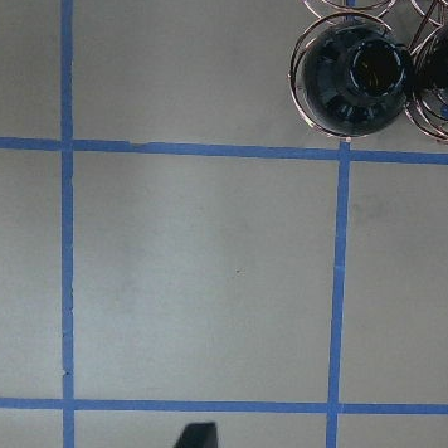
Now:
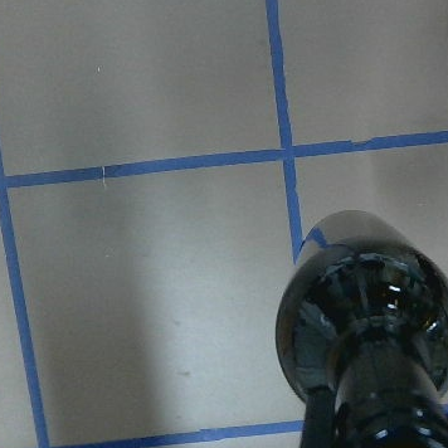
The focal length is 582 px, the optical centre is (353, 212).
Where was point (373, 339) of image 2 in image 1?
out of view
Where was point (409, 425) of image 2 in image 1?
moved
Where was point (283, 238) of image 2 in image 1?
[54, 225]
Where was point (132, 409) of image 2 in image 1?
out of view
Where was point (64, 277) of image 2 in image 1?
out of view
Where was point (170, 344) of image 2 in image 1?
out of view
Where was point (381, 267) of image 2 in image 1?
out of view
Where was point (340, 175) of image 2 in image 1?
[115, 172]
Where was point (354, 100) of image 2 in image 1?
[136, 104]
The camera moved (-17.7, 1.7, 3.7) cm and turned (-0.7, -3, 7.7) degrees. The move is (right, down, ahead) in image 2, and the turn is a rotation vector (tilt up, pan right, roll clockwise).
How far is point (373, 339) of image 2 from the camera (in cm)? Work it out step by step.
Same point in image 1: out of view, so can't triangulate
Depth ≈ 18.7 cm
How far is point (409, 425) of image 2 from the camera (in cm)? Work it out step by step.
Same point in image 1: it moved, so can't triangulate
Depth ≈ 13.0 cm
